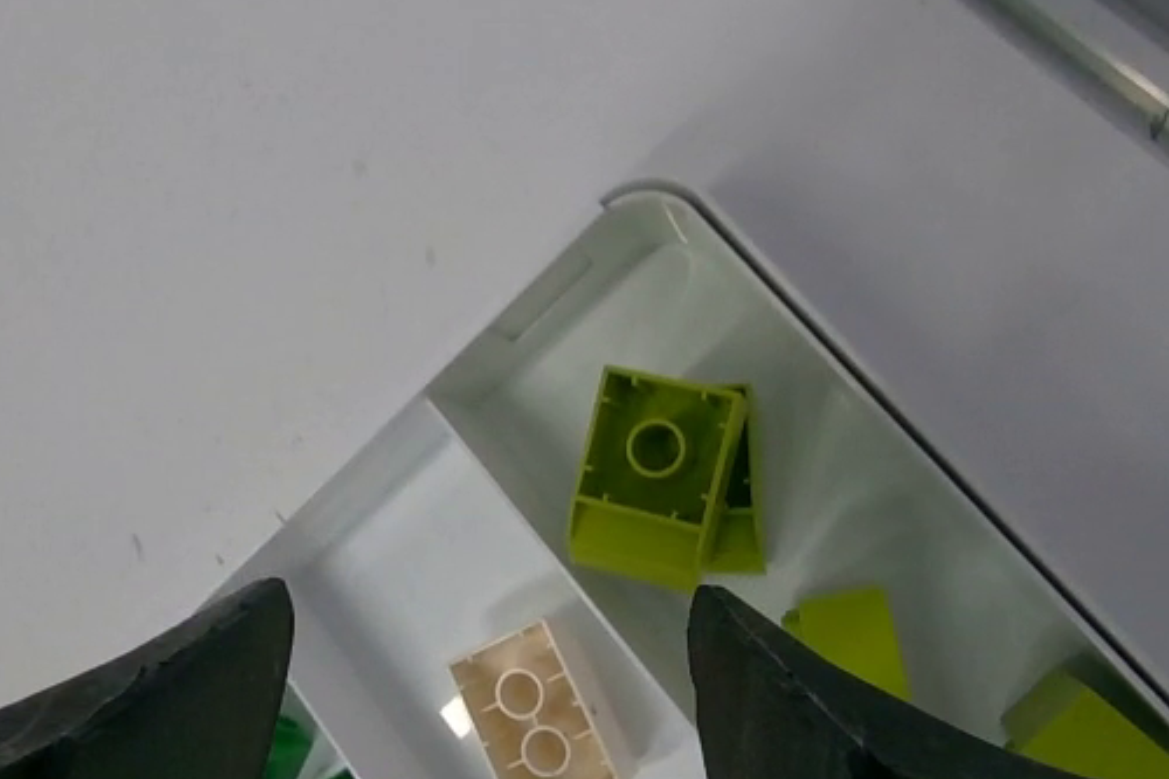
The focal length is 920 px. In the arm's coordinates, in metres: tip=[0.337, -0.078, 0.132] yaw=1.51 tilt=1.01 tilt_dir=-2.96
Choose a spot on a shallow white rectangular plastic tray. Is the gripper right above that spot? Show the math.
Shallow white rectangular plastic tray: at (431, 548)
Going straight down, the gripper lands at: (642, 591)
Gap right in the image ≈ -0.065 m
Gap up in the image ≈ 0.012 m
Image right, in the arm's axes = (cos(yaw), sin(yaw)) = (cos(1.51), sin(1.51)) = (0.061, 0.998)
Image up, in the arm's axes = (-sin(yaw), cos(yaw)) = (-0.998, 0.061)
Move = gap right × image right + gap up × image up = -0.065 × (0.061, 0.998) + 0.012 × (-0.998, 0.061) = (-0.016, -0.064) m
Goal = tip + move = (0.337, -0.078) + (-0.016, -0.064) = (0.321, -0.142) m
Distance to move = √((-0.016)² + (-0.064)²) = 0.066 m
Lined up (within 0.02 m)? 0.066 ≥ 0.02, so no
